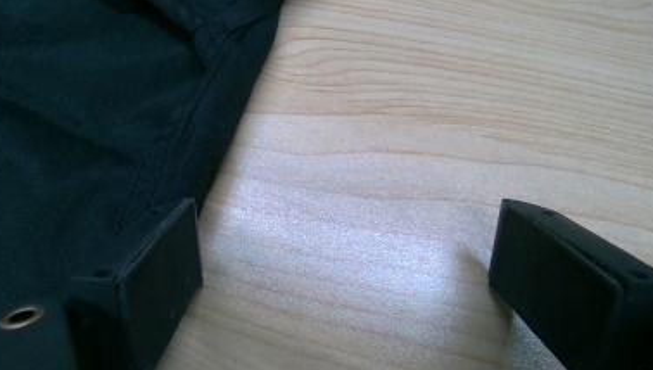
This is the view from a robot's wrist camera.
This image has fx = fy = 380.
Depth comparison between the point at x=541, y=37 and the point at x=379, y=282: which is farther? Format: JSON
Answer:
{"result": "point at x=541, y=37"}
Depth comparison between the point at x=558, y=9 and the point at x=232, y=184: which is farther? Format: JSON
Answer:
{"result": "point at x=558, y=9"}
Quick one: depth of the point at x=235, y=130, in centimetres? Format: JSON
Answer:
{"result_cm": 12.4}
What's the camera's distance to the point at x=159, y=2, in centimetres? Format: JSON
Answer:
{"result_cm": 13.5}
